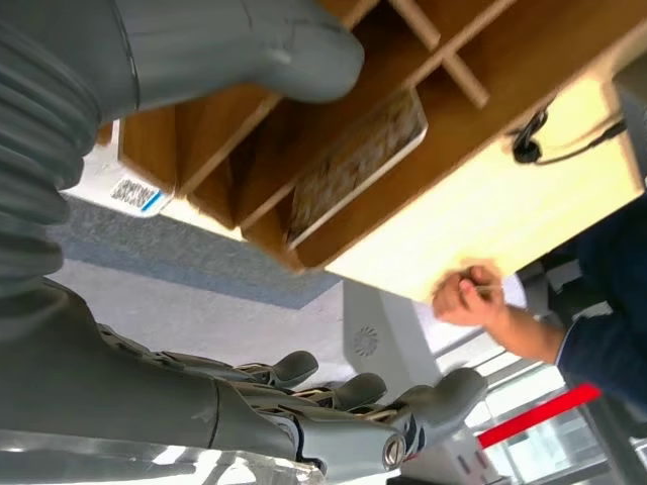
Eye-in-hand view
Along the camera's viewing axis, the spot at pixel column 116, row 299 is 177.0 centimeters out.
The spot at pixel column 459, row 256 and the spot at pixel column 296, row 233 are 41.6 centimeters apart.
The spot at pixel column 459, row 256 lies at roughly 51.0 centimeters from the camera.
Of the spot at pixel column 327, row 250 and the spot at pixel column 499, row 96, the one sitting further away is the spot at pixel column 327, row 250.
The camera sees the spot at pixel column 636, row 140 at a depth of 38.5 centimeters.
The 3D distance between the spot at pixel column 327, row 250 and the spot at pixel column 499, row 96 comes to 8.5 centimeters.
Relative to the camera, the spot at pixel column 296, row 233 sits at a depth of 13.2 centimeters.
